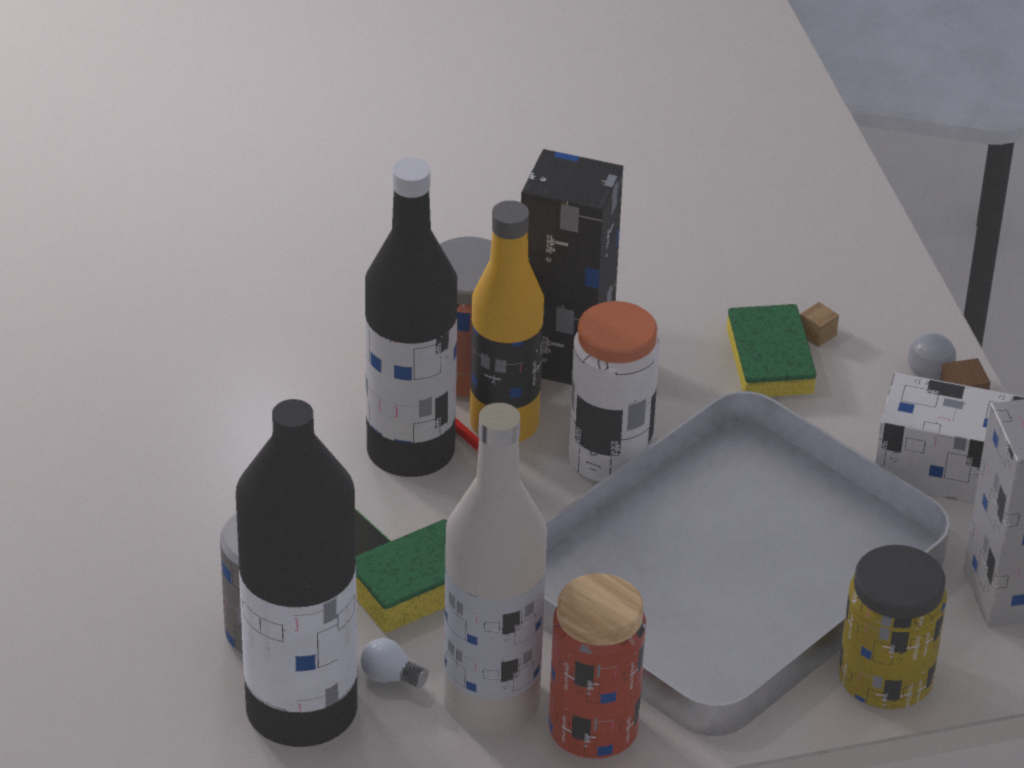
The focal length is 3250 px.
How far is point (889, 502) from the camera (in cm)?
273.2
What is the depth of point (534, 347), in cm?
272.3
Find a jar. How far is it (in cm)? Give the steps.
Location: (612, 387)
Edges: (608, 475), (619, 301)
Apparent span = sqrt((619 - 608)^2 + (475 - 301)^2) = 174 px
True span: about 15.1 cm
Depth = focal length * true span / apparent span = 3250 * 15.1 / 174 = 282.0 cm
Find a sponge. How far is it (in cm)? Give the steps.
Location: (403, 577)
Edges: (393, 540), (425, 615)
Apparent span = sqrt((425 - 393)^2 + (615 - 540)^2) = 82 px
True span: about 6.8 cm
Depth = focal length * true span / apparent span = 3250 * 6.8 / 82 = 269.5 cm
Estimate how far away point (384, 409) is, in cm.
270.6
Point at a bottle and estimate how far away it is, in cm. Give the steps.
Location: (494, 588)
Edges: (445, 567), (545, 569)
Apparent span = sqrt((545 - 445)^2 + (569 - 567)^2) = 100 px
True span: about 7.5 cm
Depth = focal length * true span / apparent span = 3250 * 7.5 / 100 = 243.8 cm
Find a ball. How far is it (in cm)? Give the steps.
Location: (930, 355)
Edges: (915, 373), (945, 337)
Apparent span = sqrt((945 - 915)^2 + (373 - 337)^2) = 47 px
True span: about 4.1 cm
Depth = focal length * true span / apparent span = 3250 * 4.1 / 47 = 283.5 cm
